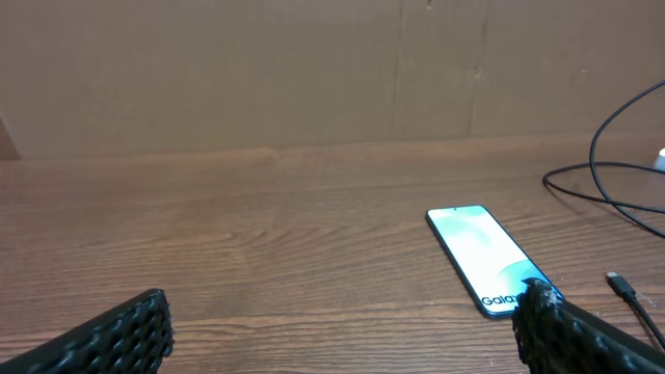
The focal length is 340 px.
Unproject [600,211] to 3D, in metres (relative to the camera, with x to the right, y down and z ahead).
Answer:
(0.334, 0.030, 0.418)

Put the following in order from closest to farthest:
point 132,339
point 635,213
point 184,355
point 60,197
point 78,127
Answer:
point 132,339 → point 184,355 → point 635,213 → point 60,197 → point 78,127

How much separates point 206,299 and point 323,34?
42.5 centimetres

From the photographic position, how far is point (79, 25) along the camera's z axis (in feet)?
1.639

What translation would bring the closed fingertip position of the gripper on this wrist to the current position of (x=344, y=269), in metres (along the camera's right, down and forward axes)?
(0.012, 0.049, 0.248)

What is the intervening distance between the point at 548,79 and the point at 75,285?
0.752 metres

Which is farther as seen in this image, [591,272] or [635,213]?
[635,213]

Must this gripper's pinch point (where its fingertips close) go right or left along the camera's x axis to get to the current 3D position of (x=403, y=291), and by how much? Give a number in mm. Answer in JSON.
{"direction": "right", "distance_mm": 67}

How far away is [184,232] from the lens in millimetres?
403

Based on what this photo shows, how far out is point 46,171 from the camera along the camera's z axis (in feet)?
1.819

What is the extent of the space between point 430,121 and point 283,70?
10.94 inches

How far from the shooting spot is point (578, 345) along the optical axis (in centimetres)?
6.6

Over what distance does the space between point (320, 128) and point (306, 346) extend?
412 mm

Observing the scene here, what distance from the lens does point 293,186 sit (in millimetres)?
493

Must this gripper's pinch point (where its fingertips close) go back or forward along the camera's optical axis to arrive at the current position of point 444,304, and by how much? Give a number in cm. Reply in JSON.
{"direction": "forward", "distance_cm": 20.6}

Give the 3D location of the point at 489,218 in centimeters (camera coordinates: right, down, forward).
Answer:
(18.4, 3.6, 39.6)

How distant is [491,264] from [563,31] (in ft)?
1.534

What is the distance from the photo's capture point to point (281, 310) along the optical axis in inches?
11.86

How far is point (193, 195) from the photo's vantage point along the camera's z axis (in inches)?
18.77

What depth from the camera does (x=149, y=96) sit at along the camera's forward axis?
0.558 meters

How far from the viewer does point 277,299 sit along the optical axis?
0.311 m

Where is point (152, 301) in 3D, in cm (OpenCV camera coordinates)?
(-4.8, 3.0, 8.9)

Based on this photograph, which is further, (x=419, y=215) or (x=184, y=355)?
(x=419, y=215)

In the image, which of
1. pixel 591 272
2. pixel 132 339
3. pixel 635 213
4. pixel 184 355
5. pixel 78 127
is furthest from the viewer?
pixel 78 127

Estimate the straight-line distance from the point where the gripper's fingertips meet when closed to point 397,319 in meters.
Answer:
0.217

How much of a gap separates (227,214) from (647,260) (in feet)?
1.539

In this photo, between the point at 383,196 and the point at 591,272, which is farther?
the point at 383,196
